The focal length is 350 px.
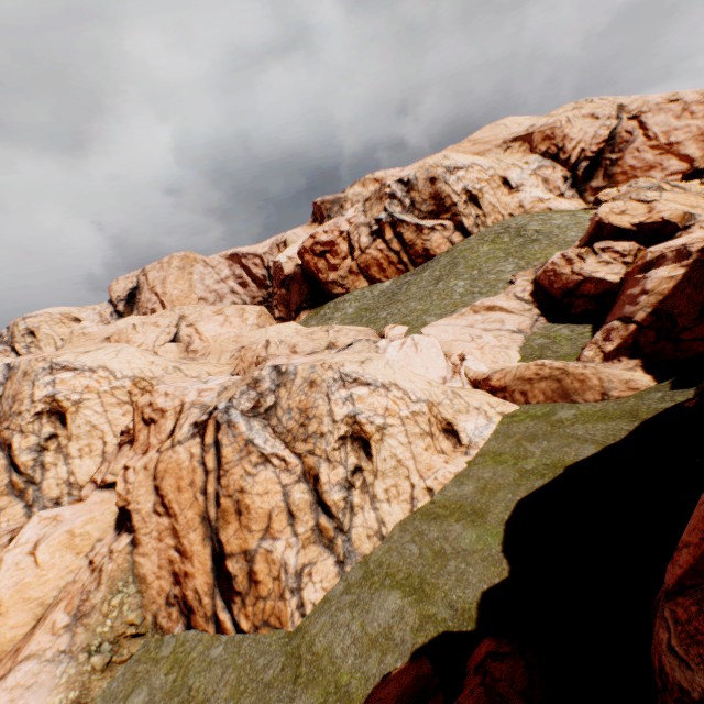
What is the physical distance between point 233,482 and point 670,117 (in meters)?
78.3

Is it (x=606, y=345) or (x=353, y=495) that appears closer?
(x=353, y=495)

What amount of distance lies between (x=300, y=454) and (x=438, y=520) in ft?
17.9

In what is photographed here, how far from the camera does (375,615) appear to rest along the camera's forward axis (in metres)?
10.1

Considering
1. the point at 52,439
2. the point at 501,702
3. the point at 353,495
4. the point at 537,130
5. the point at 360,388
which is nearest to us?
the point at 501,702

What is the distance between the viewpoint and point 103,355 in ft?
99.2

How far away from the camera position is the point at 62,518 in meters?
17.3

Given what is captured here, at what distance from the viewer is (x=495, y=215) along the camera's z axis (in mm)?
53094

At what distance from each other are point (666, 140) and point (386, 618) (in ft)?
249

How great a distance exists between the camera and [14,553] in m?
15.8

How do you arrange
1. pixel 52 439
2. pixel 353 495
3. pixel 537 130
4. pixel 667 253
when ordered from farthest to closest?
pixel 537 130 > pixel 52 439 > pixel 667 253 > pixel 353 495

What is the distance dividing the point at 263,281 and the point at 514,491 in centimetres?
7178

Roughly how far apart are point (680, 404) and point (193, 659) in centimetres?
1842

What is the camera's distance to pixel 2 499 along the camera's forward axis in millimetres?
24375

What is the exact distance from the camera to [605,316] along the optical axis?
874 inches

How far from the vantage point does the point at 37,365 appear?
1102 inches

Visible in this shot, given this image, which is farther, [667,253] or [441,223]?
[441,223]

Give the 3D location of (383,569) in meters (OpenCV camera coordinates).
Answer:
(1.03, 7.15, 11.59)

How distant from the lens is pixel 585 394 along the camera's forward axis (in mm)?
14883

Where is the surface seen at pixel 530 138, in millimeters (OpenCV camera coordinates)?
(30088, -36013, 59250)

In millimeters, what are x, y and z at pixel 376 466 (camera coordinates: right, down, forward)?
(961, 4462, 13664)

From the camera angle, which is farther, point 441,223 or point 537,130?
point 537,130

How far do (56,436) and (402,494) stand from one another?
1070 inches
